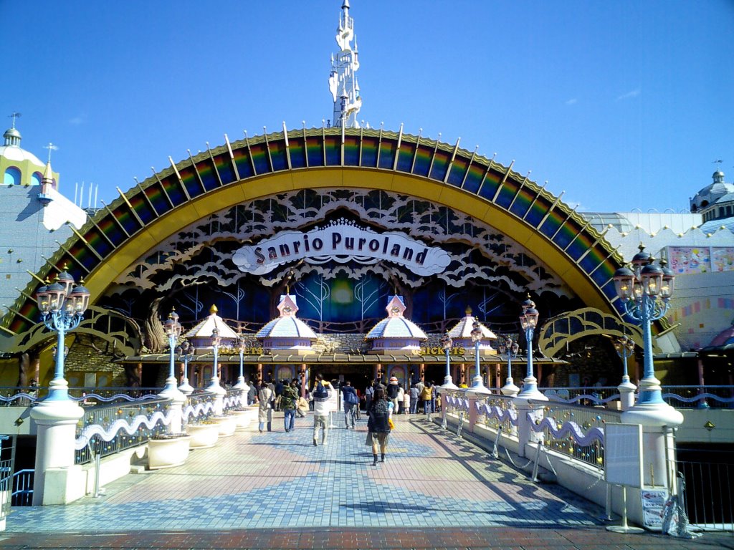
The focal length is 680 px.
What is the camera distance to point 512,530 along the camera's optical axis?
30.4ft

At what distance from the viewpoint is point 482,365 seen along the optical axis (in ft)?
124

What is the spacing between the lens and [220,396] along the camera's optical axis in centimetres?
2375

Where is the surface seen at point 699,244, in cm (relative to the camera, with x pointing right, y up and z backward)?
(1923, 176, -3944)

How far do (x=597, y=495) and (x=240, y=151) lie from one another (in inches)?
1177

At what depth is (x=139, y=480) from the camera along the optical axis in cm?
1336

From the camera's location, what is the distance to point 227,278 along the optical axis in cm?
3869

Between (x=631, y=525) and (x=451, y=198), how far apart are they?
29376 millimetres

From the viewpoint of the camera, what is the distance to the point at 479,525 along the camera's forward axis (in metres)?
9.51

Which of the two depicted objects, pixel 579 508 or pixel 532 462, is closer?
pixel 579 508

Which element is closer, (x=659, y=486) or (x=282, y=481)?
(x=659, y=486)

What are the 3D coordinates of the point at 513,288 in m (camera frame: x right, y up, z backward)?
(8.26, -0.75, -38.41)

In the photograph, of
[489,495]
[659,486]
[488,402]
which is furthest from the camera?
[488,402]

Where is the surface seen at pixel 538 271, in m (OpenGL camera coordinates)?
(9.66, 0.22, -38.34)

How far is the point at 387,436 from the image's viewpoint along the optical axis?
15859 mm

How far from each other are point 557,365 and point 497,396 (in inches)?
838

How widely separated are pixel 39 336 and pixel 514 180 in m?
26.6

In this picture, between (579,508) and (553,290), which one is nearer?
(579,508)

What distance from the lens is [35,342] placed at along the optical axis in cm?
3550

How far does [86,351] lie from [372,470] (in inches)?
1153

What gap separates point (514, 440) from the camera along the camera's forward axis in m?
16.7

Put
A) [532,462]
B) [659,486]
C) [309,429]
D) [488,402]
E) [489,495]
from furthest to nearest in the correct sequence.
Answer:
[309,429]
[488,402]
[532,462]
[489,495]
[659,486]

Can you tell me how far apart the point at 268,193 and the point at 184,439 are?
24158mm
